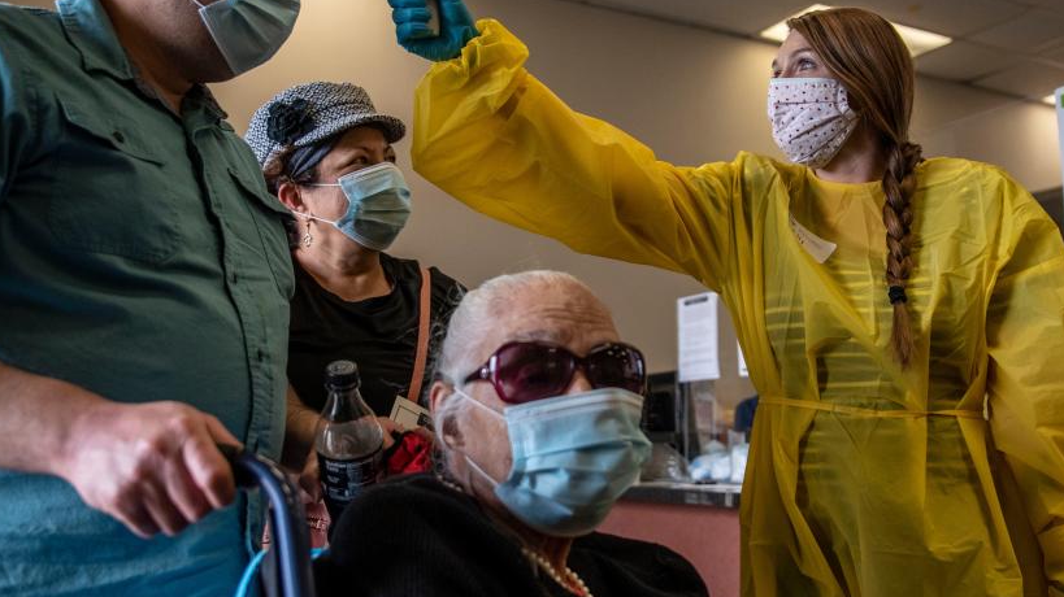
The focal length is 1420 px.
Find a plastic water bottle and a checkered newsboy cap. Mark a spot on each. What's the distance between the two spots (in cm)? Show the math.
Plastic water bottle: pixel (346, 440), depth: about 140.4 cm
Checkered newsboy cap: pixel (313, 122), depth: about 202.5 cm
Gap in the image plane: about 42.2 cm
Depth gap = 202.5 - 140.4 = 62.1 cm
Total distance = sqrt(gap in the image plane^2 + depth gap^2) = sqrt(42.2^2 + 62.1^2) = 75.1 cm
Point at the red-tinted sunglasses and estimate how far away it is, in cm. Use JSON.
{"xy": [557, 369], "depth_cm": 125.0}
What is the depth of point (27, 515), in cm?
102.3
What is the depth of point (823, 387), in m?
1.64
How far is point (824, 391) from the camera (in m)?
1.64
